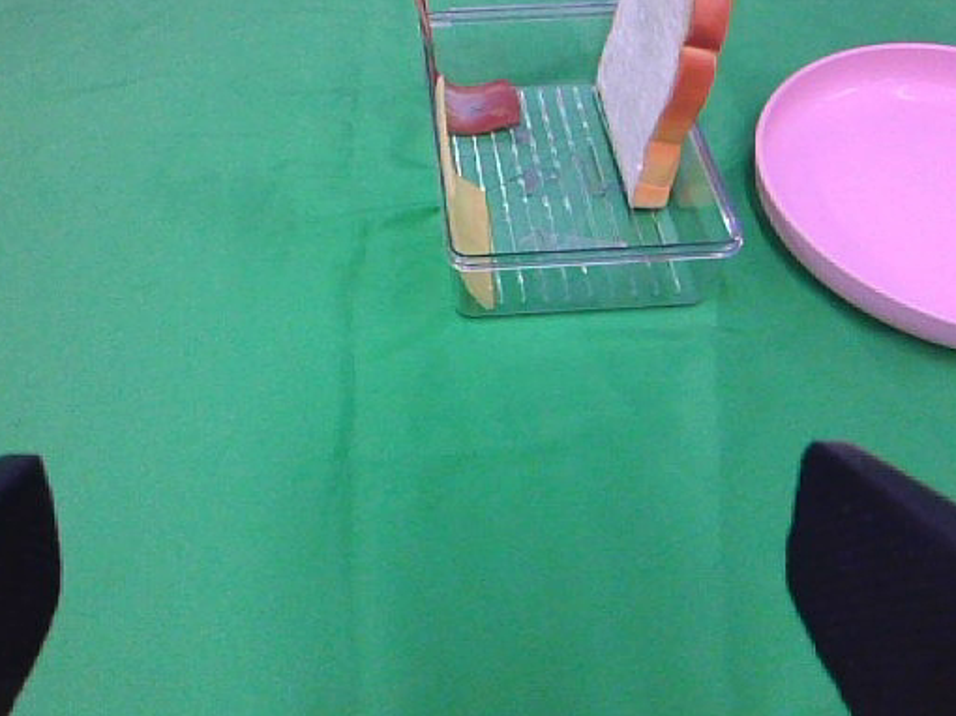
Which way should the end effector shift to line up with the bacon strip, left or right? Right.
find the forward offset of the round pink plate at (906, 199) from the fingertips along the approach axis About 14.2in.
How big is the sideways gap from the hand to the round pink plate, and which way? Right: 10.1in.
